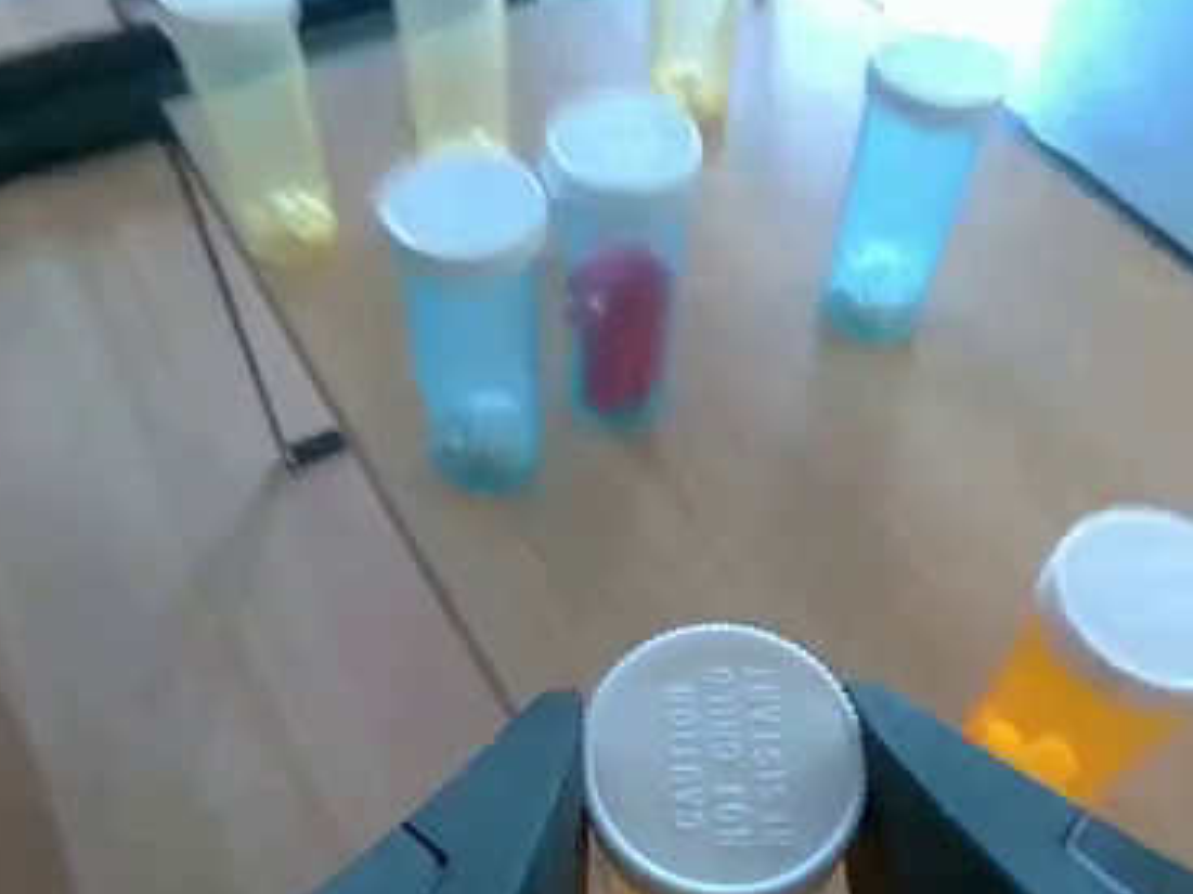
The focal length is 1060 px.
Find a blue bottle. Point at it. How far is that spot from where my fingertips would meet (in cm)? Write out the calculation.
Where the fingertips would meet: at (719, 732), depth ≈ 10.9 cm
Blue bottle: at (934, 76), depth ≈ 19.0 cm
Forward = object depth - fingertip depth = 19.0 - 10.9 = 8.1 cm
Right of the fingertips ≈ 4.7 cm
Down from the fingertips ≈ -10.5 cm
Straight-line distance = √(forward² + right² + down²) = √(8.1² + 4.7² + (-10.5)²) = 14.1 cm
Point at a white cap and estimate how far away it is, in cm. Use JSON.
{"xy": [723, 755], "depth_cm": 9.1}
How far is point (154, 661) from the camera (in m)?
0.346
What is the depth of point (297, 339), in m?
0.233
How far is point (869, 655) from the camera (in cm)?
18.9
